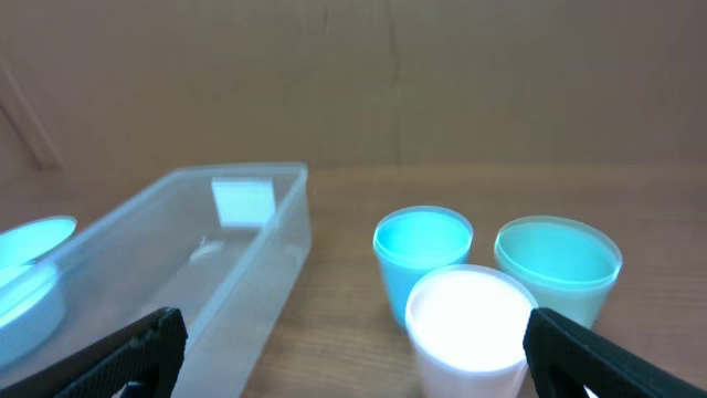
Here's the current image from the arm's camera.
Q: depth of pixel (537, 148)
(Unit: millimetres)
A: I'd say 564mm.
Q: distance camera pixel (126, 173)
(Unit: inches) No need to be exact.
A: It's 31in away.
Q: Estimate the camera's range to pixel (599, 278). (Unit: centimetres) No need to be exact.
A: Its depth is about 25cm.
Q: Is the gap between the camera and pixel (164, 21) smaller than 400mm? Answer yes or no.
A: No.
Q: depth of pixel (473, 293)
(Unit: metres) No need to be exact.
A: Depth: 0.23m.
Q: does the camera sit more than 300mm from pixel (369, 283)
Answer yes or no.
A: Yes.
